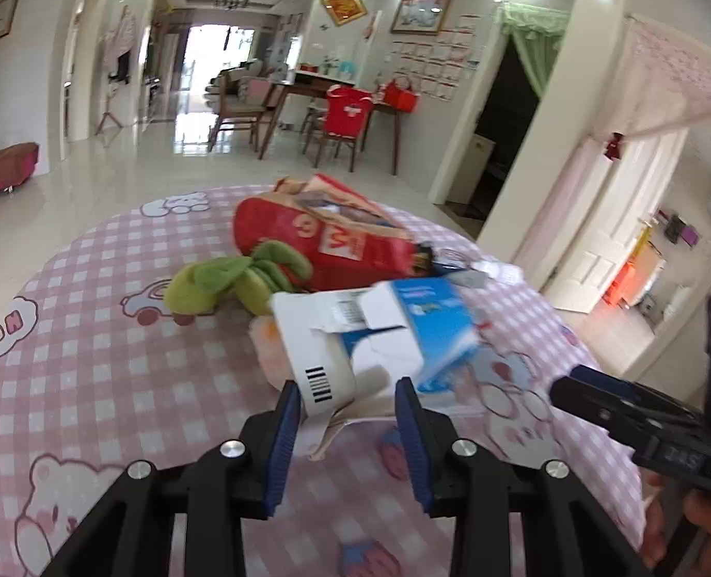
Nearer to camera: the spot at 404,191, or the spot at 491,420? -> The spot at 491,420
What is the direct line distance between the spot at 491,420 and the spot at 359,410? -> About 0.11 m
If I'm looking through this camera, how far away is the spot at 418,214? -> About 2.38 m
